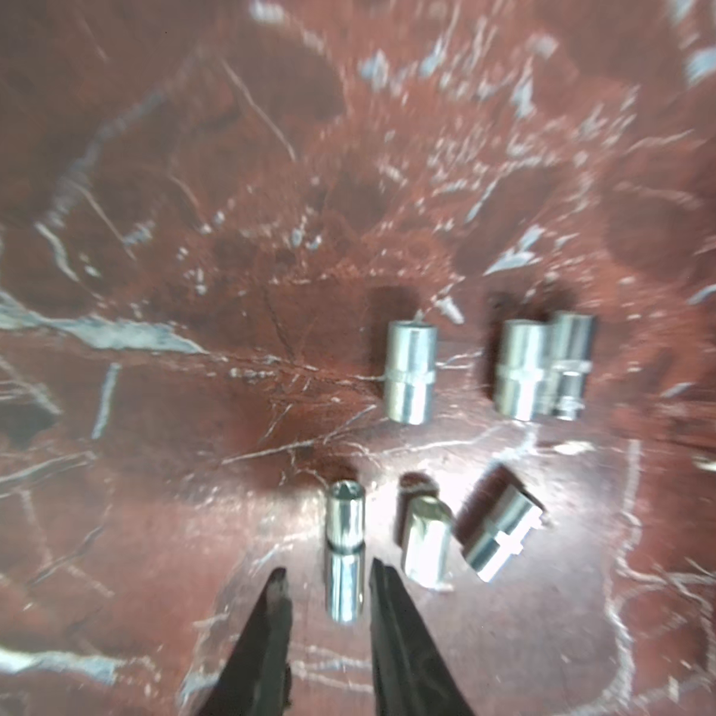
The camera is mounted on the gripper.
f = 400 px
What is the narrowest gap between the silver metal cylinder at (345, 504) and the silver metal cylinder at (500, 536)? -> about 3.0 cm
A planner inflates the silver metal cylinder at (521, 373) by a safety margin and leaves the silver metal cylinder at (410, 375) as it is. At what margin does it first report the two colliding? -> about 1.8 cm
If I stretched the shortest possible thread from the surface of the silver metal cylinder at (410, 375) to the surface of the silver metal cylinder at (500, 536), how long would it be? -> about 3.5 cm
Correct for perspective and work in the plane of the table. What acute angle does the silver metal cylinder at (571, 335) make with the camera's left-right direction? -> about 88 degrees
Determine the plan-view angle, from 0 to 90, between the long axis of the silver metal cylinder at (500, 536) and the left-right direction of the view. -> about 56 degrees
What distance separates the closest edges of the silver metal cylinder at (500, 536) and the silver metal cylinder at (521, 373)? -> about 2.0 cm
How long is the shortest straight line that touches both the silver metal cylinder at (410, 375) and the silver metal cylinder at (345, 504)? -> about 2.2 cm
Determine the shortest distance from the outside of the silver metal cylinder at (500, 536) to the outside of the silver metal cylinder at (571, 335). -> about 2.2 cm
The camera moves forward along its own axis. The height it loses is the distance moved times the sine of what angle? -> about 76 degrees
